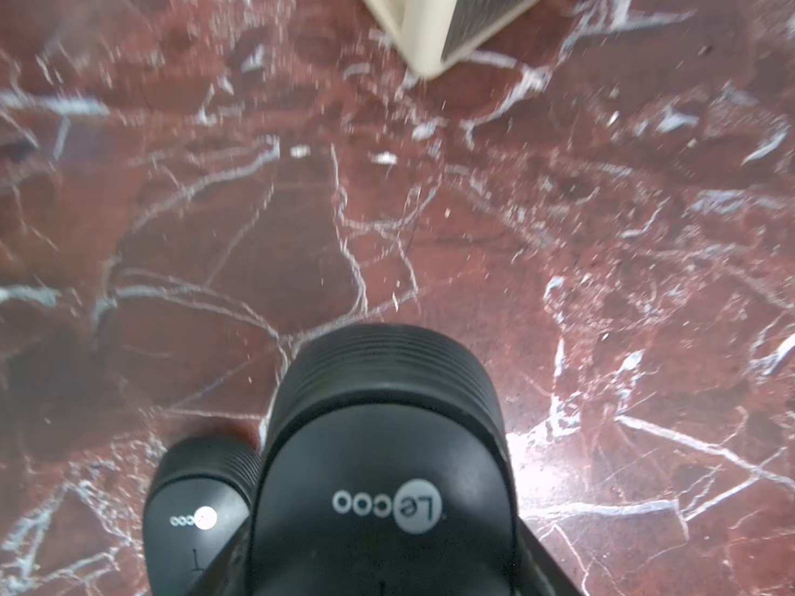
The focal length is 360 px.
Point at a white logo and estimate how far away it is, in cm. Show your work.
Position in the image: (205, 518)
Opposite edges: (170, 518), (217, 518)
Span in the image = 217 - 170 = 47 px
Actual span ~ 2.2 cm
Distance from the camera = focal length * actual span / span in the image = 360 * 2.2 / 47 = 16.9 cm
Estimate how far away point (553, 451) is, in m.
0.21
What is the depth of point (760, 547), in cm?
21.6
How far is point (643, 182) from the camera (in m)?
0.22
